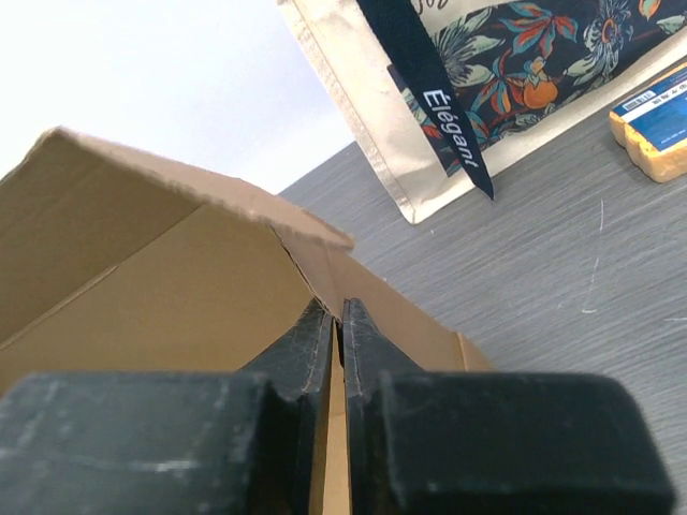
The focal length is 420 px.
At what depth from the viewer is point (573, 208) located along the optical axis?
0.330m

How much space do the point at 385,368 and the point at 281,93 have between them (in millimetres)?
561

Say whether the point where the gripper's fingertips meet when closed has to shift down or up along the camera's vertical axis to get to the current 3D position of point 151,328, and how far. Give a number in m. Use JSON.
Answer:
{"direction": "down", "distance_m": 0.028}

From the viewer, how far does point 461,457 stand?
1.21 inches

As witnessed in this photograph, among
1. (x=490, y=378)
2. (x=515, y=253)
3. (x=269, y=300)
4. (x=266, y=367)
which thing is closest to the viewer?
(x=490, y=378)

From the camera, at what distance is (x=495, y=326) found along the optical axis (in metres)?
0.315

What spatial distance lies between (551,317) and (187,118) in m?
0.527

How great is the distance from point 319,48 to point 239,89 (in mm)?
288

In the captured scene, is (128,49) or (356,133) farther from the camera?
(128,49)

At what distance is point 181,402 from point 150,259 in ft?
0.734

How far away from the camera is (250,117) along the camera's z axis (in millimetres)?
598

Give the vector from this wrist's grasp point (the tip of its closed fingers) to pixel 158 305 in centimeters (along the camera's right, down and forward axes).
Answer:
(-11.1, 1.1, 10.5)

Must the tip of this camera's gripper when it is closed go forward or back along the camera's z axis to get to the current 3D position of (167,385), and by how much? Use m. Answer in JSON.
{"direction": "back", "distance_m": 0.115}

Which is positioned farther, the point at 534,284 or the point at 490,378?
the point at 534,284

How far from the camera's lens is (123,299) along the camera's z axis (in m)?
0.255

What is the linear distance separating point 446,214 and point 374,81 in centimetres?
14.9

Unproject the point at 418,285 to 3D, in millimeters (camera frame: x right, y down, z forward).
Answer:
(66, 26, 382)

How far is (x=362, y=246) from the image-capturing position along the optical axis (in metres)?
0.460

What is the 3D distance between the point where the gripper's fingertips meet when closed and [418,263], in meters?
0.258

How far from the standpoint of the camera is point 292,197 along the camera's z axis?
61.7cm

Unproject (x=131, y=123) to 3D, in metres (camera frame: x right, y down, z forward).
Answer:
(-0.301, -0.188, 0.587)

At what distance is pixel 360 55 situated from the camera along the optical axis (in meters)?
0.310

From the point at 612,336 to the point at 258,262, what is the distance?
0.736 ft

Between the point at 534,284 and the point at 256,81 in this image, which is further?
the point at 256,81

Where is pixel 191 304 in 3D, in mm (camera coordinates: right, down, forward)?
(-92, 28, 250)

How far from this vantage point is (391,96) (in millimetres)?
332

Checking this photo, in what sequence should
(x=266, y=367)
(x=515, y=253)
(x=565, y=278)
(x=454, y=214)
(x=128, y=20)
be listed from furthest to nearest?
(x=128, y=20) → (x=454, y=214) → (x=515, y=253) → (x=565, y=278) → (x=266, y=367)
